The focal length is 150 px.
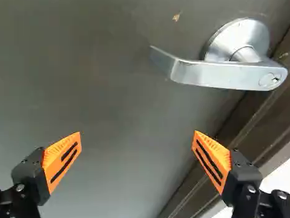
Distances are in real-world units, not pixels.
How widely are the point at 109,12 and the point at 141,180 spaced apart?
38.8 cm

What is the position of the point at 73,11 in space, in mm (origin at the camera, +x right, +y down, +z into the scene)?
(-75, -103, 148)

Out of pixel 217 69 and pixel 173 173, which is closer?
pixel 217 69

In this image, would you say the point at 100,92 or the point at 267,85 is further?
the point at 100,92

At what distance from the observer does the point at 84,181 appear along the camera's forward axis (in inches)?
14.50

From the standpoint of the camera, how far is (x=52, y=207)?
0.44m

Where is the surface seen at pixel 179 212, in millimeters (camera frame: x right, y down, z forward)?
(103, 316, 480)

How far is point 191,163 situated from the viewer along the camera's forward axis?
1.263 ft

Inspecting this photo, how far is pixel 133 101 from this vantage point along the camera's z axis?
0.24m

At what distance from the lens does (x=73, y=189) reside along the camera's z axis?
1.261ft

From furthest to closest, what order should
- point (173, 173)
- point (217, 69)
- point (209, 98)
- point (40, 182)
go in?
point (173, 173) → point (209, 98) → point (217, 69) → point (40, 182)

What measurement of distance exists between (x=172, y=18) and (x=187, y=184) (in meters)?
0.41

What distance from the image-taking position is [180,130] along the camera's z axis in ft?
0.97

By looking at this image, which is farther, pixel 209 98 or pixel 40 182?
pixel 209 98

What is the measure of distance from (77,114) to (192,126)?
0.693ft

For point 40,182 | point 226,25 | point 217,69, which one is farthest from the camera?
point 226,25

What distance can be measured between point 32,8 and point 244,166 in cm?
24.5

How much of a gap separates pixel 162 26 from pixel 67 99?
165 mm

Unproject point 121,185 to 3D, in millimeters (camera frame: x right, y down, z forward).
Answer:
(-65, 207, 409)

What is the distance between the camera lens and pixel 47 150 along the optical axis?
134mm

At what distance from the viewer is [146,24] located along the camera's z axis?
0.17m

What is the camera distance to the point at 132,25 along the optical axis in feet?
0.55

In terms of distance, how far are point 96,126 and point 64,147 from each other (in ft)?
0.38
